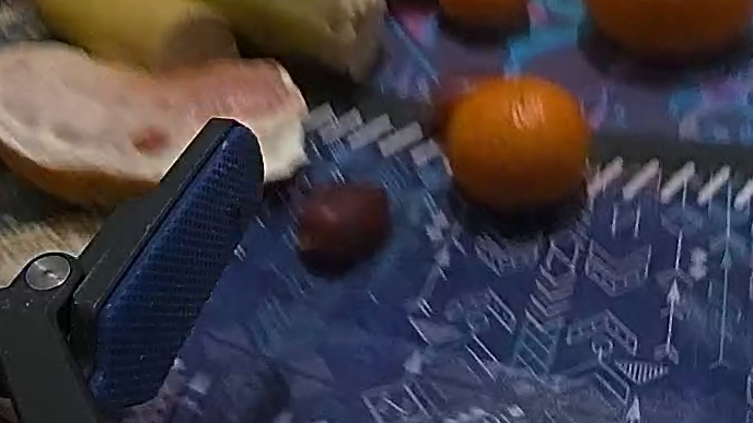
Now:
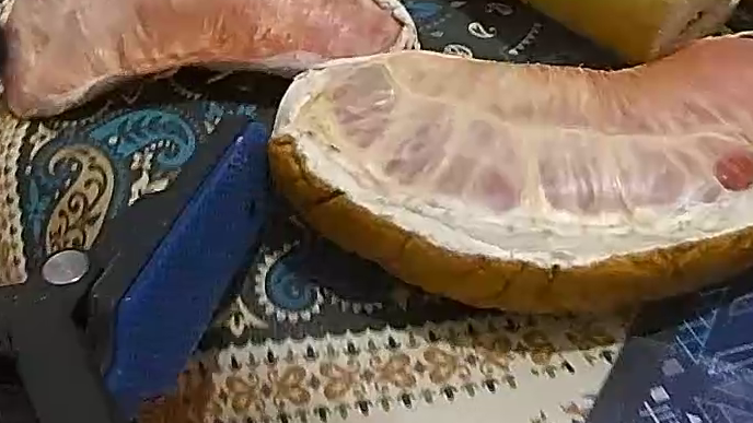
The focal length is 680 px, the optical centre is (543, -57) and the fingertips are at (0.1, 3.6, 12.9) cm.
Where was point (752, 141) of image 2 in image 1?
[177, 122]
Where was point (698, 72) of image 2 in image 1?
[185, 83]
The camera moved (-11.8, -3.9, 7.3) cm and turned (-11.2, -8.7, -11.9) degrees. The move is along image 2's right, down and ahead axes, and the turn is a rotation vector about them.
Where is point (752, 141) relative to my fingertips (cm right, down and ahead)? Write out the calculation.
Match in image 1: (177, 122)
Lens distortion: too large to triangulate
Estimated depth ≈ 11.1 cm
Right of the camera ≈ 3.7 cm
Down from the camera ≈ 3.5 cm
Offset = (right, down, depth) - fingertips = (3.7, 3.5, 11.1) - (0.1, 3.6, 12.9) = (3.6, -0.1, -1.8) cm
Between the fingers? maybe
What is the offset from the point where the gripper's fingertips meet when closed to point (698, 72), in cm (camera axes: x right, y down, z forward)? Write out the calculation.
Match in image 1: (185, 83)
Lens distortion: too large to triangulate
Estimated depth ≈ 12.5 cm
Right of the camera ≈ 3.0 cm
Down from the camera ≈ 2.5 cm
Offset = (right, down, depth) - fingertips = (3.0, 2.5, 12.5) - (0.1, 3.6, 12.9) = (2.9, -1.1, -0.4) cm
Between the fingers? maybe
